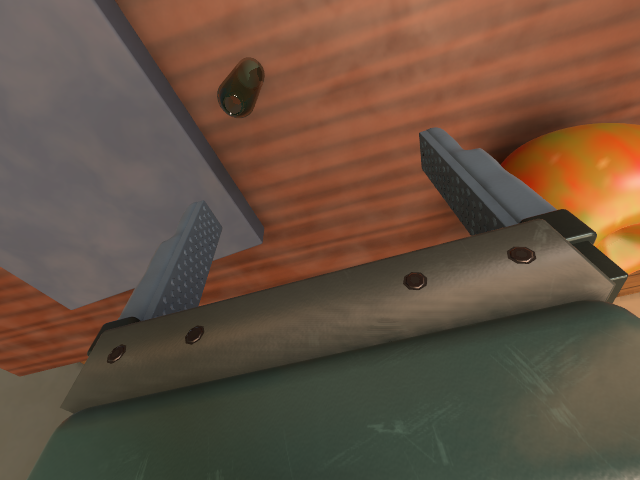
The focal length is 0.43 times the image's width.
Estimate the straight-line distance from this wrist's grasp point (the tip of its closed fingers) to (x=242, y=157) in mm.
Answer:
148

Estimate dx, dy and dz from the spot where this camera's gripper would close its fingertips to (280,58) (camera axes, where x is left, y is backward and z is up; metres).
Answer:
(0.026, -0.073, 0.110)

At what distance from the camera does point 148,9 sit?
199mm

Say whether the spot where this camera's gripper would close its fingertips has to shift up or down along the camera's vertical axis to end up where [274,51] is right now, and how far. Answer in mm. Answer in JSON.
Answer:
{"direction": "up", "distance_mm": 114}

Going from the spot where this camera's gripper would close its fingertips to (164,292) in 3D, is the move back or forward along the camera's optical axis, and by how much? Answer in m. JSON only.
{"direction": "back", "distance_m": 0.045}

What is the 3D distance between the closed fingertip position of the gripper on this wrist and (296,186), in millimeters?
149

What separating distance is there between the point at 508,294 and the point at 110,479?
0.07 m

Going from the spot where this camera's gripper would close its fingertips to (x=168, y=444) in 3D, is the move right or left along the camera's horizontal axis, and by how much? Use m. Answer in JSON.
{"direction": "left", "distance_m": 0.021}

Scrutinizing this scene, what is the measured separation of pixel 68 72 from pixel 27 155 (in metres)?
0.08

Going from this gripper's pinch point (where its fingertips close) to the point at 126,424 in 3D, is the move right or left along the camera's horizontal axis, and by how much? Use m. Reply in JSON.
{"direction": "left", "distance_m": 0.032}

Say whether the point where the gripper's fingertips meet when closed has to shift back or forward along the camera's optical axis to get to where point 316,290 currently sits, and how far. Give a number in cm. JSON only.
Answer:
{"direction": "back", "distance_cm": 8.4}

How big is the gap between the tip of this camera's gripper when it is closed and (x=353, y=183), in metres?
0.15

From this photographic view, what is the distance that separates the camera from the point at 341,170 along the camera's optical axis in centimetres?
28.7

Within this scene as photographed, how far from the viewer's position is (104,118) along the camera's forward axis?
0.709 ft

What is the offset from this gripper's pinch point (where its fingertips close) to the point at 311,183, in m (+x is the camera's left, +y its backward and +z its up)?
(0.004, -0.144, 0.028)

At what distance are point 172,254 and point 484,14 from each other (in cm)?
26.7

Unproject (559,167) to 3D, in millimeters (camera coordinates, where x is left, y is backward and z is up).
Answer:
(-170, -207, 52)

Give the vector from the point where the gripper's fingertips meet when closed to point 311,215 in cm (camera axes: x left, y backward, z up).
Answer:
(0.5, -17.0, -0.2)

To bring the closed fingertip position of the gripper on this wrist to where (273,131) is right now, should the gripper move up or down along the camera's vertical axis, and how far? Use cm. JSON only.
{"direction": "up", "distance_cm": 6.8}

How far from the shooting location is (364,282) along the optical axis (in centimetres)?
6.3
